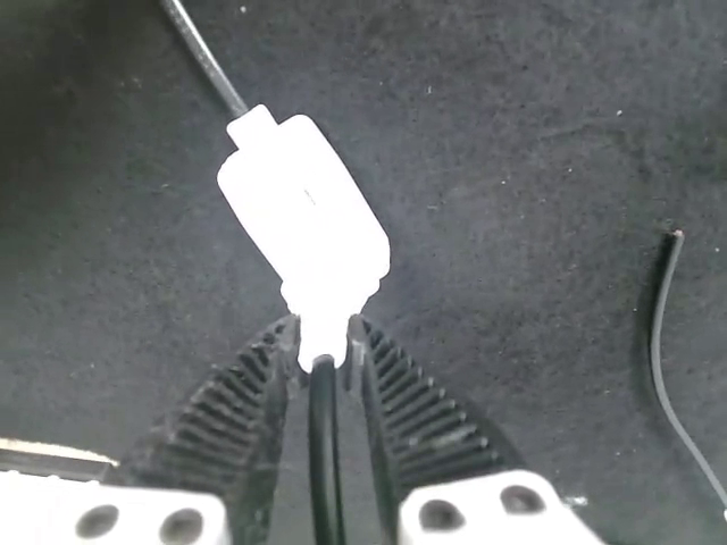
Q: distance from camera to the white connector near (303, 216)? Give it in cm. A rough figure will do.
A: 13 cm
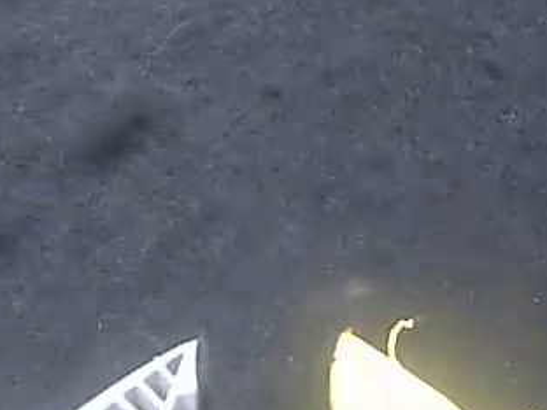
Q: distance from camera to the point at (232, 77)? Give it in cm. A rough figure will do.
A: 20 cm
